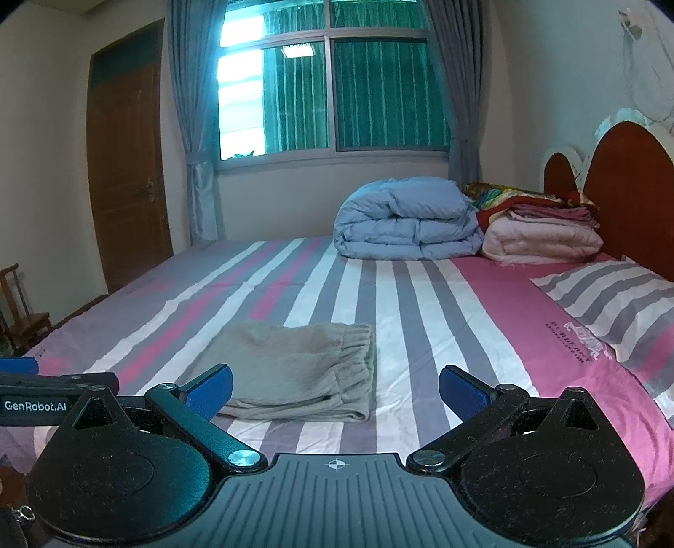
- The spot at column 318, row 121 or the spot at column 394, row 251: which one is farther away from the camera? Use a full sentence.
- Depth comparison of the spot at column 318, row 121 and the spot at column 394, row 251: the farther is the spot at column 318, row 121.
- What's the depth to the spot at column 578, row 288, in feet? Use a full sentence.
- The spot at column 578, row 288 is at a depth of 2.2 feet.
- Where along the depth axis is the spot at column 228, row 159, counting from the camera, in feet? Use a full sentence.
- Along the camera's viewing axis, the spot at column 228, row 159 is 6.2 feet out.
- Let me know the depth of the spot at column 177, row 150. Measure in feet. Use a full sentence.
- The range from the camera to the spot at column 177, row 150 is 6.0 feet.
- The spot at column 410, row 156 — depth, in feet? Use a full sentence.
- Measured from the camera, the spot at column 410, row 156 is 6.0 feet away.
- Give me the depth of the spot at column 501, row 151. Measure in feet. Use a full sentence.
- In camera coordinates, the spot at column 501, row 151 has a depth of 5.7 feet.
